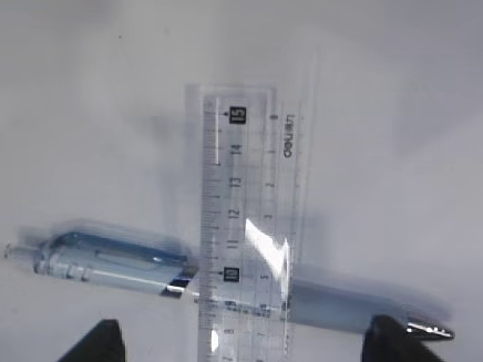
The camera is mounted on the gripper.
**Question:** Is it wrong to say the ruler at pixel column 250, row 132 isn't to the right of the blue-grey pen at pixel column 76, row 256?
**Answer:** Yes

**Question:** Which side of the ruler at pixel column 250, row 132, left or right as the camera sees it, would you poke so that it slides farther from the blue-grey pen at pixel column 76, row 256?
**Answer:** Left

